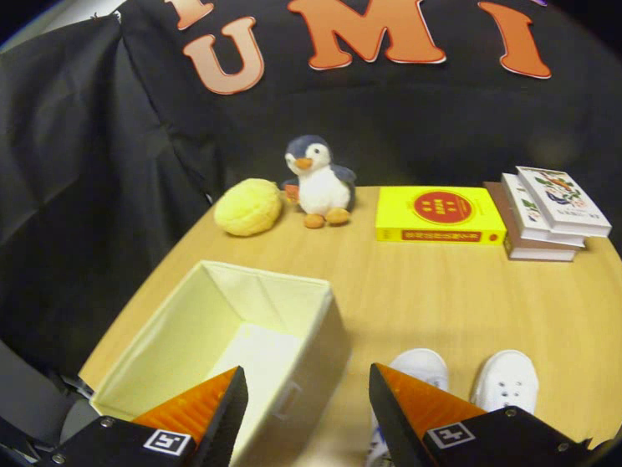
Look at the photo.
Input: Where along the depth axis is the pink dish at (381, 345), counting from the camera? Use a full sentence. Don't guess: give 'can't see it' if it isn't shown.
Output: can't see it
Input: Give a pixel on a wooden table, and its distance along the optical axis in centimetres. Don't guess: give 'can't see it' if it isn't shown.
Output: (444, 297), 38.4 cm
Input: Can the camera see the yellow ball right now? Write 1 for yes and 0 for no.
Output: 1
